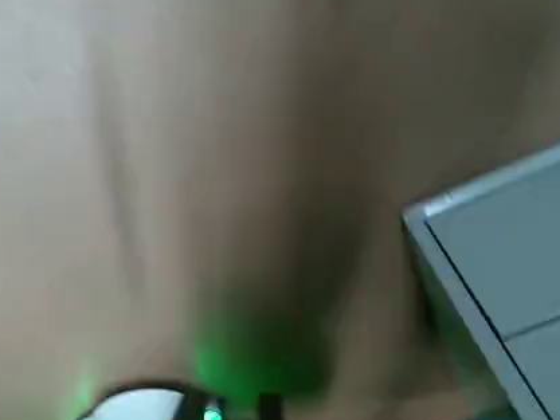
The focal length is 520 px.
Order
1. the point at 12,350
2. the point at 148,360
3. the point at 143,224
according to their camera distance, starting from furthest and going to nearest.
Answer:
1. the point at 148,360
2. the point at 12,350
3. the point at 143,224

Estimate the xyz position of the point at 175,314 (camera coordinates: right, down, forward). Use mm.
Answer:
(-113, 113, 551)

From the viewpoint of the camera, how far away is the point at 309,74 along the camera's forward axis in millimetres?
404

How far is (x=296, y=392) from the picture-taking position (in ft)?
2.222

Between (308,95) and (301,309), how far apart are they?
0.840 ft

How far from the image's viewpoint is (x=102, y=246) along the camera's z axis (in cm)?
47.8

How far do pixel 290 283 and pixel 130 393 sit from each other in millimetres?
258

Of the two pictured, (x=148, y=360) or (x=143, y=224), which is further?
(x=148, y=360)

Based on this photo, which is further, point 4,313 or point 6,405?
point 6,405

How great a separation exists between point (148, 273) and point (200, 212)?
0.090 meters

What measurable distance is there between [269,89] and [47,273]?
10.78 inches

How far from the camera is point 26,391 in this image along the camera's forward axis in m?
0.588

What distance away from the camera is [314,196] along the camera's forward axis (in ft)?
1.564

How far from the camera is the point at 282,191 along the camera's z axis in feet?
1.539

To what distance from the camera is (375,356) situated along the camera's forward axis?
65.3 centimetres

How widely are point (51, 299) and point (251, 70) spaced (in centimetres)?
30.5

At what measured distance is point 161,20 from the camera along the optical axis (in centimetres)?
36.7

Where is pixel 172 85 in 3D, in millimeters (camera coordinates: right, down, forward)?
(-81, -93, 396)

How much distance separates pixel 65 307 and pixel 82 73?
0.254 meters

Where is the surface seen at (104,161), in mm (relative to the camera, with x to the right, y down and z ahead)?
(-144, -39, 426)

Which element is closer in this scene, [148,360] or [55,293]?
[55,293]

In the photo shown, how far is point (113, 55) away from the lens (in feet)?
1.234

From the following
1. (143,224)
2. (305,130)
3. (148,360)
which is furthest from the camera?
(148,360)
